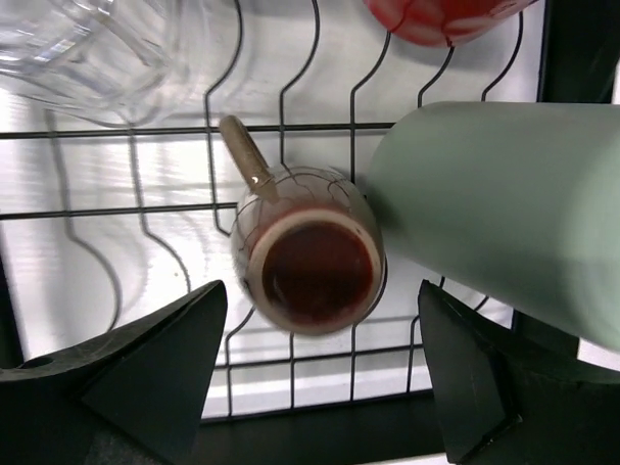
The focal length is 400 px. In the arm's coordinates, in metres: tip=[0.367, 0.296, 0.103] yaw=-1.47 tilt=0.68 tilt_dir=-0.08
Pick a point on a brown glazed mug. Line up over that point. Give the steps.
Brown glazed mug: pixel (307, 247)
Going straight down, the gripper lands at: (320, 293)
Gap right in the image ≈ -0.006 m
Gap up in the image ≈ 0.023 m
Image right, in the arm's axes = (cos(yaw), sin(yaw)) = (cos(-1.47), sin(-1.47)) = (0.101, -0.995)
Image up, in the arm's axes = (-sin(yaw), cos(yaw)) = (0.995, 0.101)
Move = gap right × image right + gap up × image up = -0.006 × (0.101, -0.995) + 0.023 × (0.995, 0.101) = (0.022, 0.008) m
Goal = tip + move = (0.367, 0.296) + (0.022, 0.008) = (0.389, 0.304) m
Length of the move = √(0.022² + 0.008²) = 0.023 m
Already lined up (within 0.02 m)? 0.023 ≥ 0.02, so no
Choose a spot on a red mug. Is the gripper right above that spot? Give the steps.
Red mug: pixel (427, 22)
Going straight down, the gripper lands at: (320, 293)
Gap right in the image ≈ 0.052 m
Gap up in the image ≈ 0.107 m
Image right, in the arm's axes = (cos(yaw), sin(yaw)) = (cos(-1.47), sin(-1.47)) = (0.101, -0.995)
Image up, in the arm's axes = (-sin(yaw), cos(yaw)) = (0.995, 0.101)
Move = gap right × image right + gap up × image up = 0.052 × (0.101, -0.995) + 0.107 × (0.995, 0.101) = (0.112, -0.041) m
Goal = tip + move = (0.367, 0.296) + (0.112, -0.041) = (0.479, 0.255) m
Length of the move = √(0.112² + (-0.041)²) = 0.119 m
Lined up (within 0.02 m)? 0.119 ≥ 0.02, so no
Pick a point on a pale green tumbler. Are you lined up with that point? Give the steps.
Pale green tumbler: pixel (523, 201)
Going straight down, the gripper lands at: (320, 293)
Gap right in the image ≈ 0.048 m
Gap up in the image ≈ 0.038 m
Image right, in the arm's axes = (cos(yaw), sin(yaw)) = (cos(-1.47), sin(-1.47)) = (0.101, -0.995)
Image up, in the arm's axes = (-sin(yaw), cos(yaw)) = (0.995, 0.101)
Move = gap right × image right + gap up × image up = 0.048 × (0.101, -0.995) + 0.038 × (0.995, 0.101) = (0.043, -0.044) m
Goal = tip + move = (0.367, 0.296) + (0.043, -0.044) = (0.410, 0.252) m
Length of the move = √(0.043² + (-0.044)²) = 0.062 m
Lined up (within 0.02 m)? 0.062 ≥ 0.02, so no
